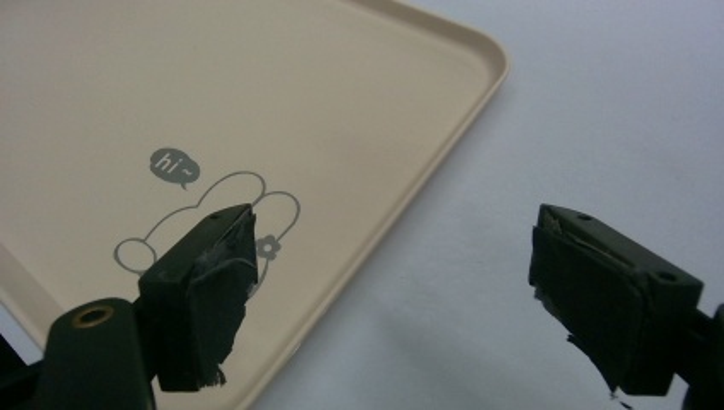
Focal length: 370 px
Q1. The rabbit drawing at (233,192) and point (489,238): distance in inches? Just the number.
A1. 4.9

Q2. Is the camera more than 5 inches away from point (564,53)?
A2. yes

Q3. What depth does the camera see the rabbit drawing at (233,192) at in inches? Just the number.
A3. 7.3

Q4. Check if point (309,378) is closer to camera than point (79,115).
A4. yes

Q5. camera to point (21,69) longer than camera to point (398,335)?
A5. yes

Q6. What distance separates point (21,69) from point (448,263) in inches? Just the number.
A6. 11.3

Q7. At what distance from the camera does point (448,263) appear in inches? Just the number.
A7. 6.5

